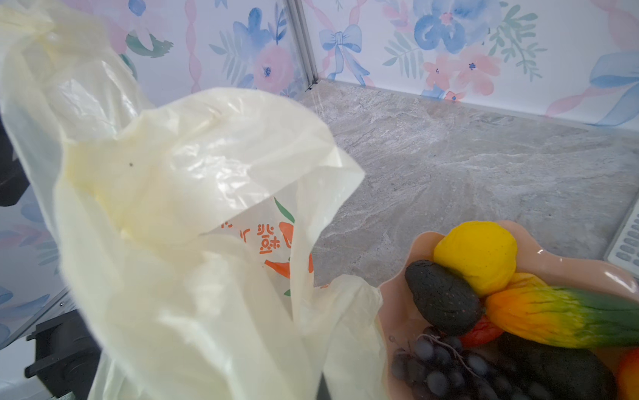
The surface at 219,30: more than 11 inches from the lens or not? Yes.
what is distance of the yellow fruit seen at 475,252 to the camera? Close to 10.9 inches.
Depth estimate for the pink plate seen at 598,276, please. Depth: 11.1 inches.
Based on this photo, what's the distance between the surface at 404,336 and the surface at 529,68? Estimated: 19.5 inches.
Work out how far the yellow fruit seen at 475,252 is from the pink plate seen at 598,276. My estimate is 4.9 inches.
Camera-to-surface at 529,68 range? That's 19.4 inches.
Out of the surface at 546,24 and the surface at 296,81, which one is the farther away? The surface at 296,81, it's more distant.
